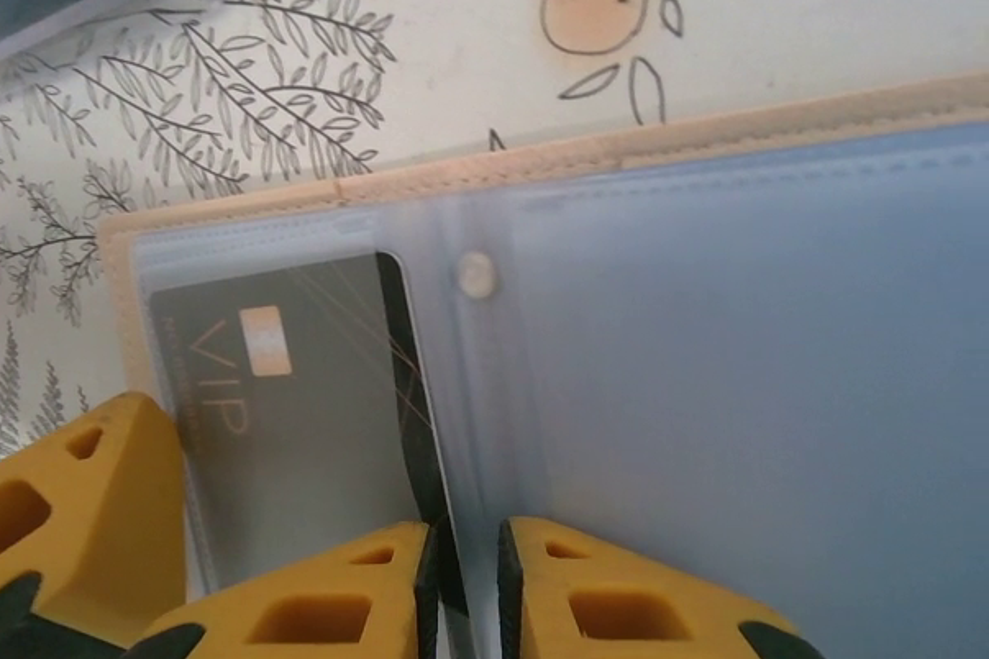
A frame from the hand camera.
**Hit the card holder at (702,351) from its right side, as seen in the image: would it move toward the picture's middle?**
Yes.

**After a vertical flip of this frame, where would the dark grey VIP card at (294,387) appear: left or right?**
Left.

